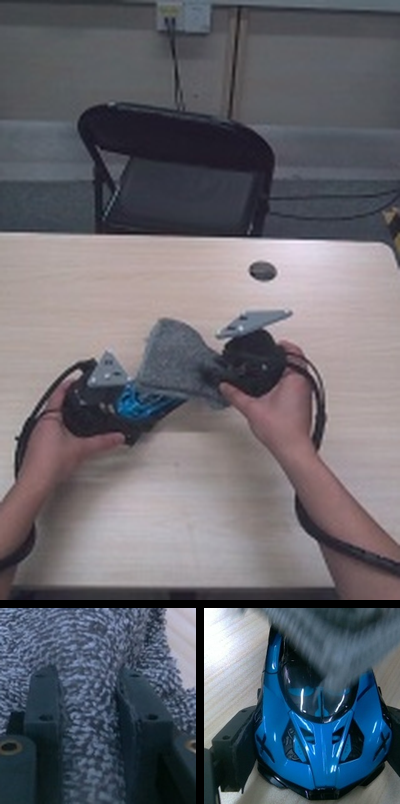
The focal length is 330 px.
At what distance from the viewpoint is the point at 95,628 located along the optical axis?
9.8 centimetres

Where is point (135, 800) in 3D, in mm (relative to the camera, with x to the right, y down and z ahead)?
(8, 21, 78)

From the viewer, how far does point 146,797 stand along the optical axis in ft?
0.26

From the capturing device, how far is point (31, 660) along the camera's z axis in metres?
0.10

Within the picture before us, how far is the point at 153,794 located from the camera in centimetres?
7.8

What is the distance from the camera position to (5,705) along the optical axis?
90mm

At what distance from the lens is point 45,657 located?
0.316 ft

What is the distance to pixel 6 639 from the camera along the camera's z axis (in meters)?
0.10

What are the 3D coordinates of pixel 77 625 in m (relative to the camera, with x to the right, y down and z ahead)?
(-0.006, -0.024, 0.097)

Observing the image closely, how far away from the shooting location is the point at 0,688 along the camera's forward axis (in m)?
0.09

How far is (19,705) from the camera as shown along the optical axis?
9.1cm

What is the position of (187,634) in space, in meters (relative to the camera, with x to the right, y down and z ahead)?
(0.058, -0.047, 0.222)
